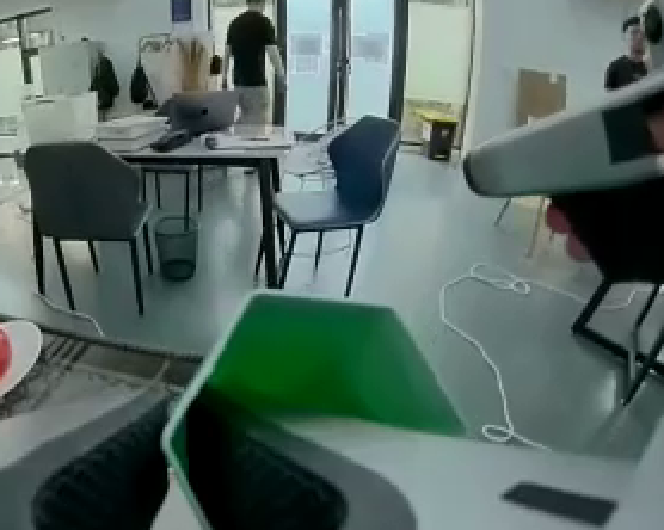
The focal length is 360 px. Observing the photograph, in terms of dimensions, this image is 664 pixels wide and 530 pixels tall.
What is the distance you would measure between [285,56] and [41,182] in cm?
424.0

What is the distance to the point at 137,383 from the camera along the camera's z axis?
413 mm

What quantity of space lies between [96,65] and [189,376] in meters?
4.96

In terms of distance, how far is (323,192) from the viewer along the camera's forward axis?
1.84 m

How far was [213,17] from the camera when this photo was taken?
390.4 cm

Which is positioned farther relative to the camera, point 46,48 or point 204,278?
point 46,48

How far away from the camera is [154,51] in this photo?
12.006 ft

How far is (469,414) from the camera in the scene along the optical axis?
1.33 m

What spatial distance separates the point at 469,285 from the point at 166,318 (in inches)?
62.19

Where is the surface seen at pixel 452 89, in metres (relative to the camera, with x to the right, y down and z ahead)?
(1.729, -2.222, 4.762)

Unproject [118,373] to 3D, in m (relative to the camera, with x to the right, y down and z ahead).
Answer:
(-0.265, 0.155, 0.413)

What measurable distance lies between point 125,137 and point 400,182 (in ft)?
9.71

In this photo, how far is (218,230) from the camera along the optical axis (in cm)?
226.3

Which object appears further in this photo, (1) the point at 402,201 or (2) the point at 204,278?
(1) the point at 402,201

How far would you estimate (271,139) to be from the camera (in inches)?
53.95

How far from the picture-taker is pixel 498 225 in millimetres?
2928

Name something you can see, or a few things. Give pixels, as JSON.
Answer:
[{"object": "cup", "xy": [323, 366]}]

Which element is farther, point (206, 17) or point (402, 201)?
point (206, 17)
